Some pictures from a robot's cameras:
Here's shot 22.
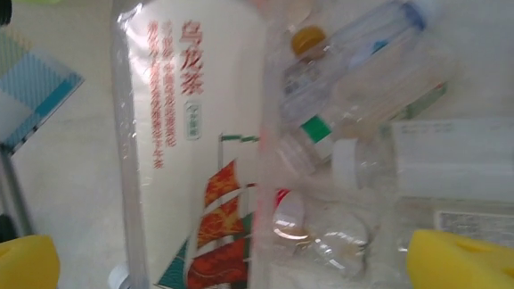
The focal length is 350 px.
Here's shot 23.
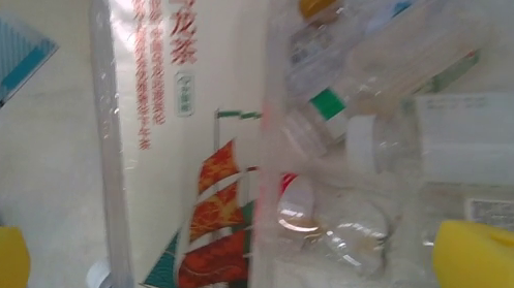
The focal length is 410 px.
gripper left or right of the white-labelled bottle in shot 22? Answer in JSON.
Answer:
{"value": "left"}
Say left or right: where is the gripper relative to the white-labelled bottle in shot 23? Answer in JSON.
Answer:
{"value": "left"}
